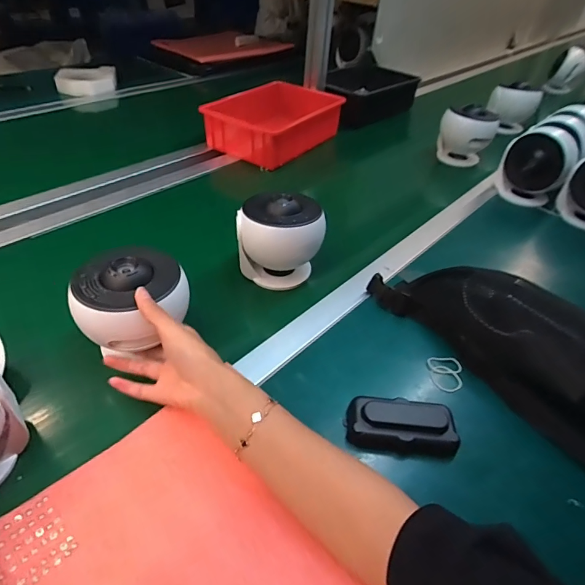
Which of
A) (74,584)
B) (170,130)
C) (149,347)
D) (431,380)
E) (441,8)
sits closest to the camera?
(74,584)

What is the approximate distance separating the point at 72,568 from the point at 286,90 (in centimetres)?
101.2

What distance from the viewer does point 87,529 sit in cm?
32.4

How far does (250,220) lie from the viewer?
1.700 feet

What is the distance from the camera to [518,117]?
1.138m

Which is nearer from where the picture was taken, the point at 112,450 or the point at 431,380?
the point at 112,450

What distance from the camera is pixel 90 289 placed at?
1.302ft

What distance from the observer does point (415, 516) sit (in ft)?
0.943

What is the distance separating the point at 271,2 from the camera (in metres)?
1.896

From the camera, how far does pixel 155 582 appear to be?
30.1 centimetres

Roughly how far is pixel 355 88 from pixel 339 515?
1.279m

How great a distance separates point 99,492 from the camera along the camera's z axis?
1.127 ft

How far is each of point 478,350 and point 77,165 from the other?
58.28 inches

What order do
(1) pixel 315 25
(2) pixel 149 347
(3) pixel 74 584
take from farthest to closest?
(1) pixel 315 25
(2) pixel 149 347
(3) pixel 74 584

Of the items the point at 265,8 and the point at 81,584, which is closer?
the point at 81,584

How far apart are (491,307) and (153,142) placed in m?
1.389

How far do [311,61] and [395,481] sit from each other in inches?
37.58

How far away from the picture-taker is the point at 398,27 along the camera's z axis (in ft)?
4.463

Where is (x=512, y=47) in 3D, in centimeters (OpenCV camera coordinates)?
(120.7, -134.5, 222.3)

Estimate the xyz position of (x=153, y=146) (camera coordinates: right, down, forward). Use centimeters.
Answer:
(-51.8, -54.6, 151.3)

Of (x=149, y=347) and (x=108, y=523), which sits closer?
(x=108, y=523)

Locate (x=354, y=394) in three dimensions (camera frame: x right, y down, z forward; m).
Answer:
(0.069, 0.113, 0.451)

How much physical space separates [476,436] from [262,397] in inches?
8.97
